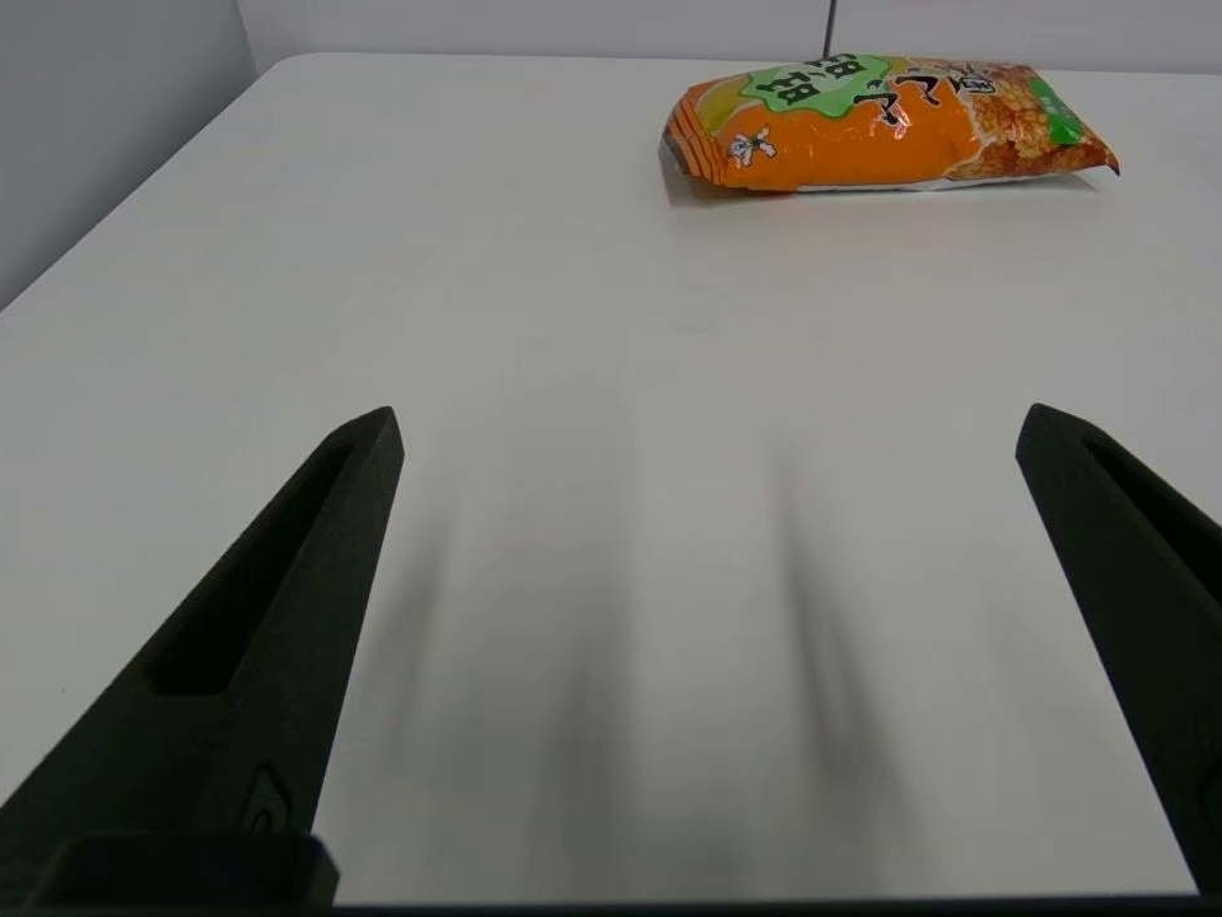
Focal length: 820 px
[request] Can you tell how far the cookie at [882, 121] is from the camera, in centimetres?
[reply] 39.4 centimetres
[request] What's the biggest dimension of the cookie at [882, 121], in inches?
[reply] 8.2 inches
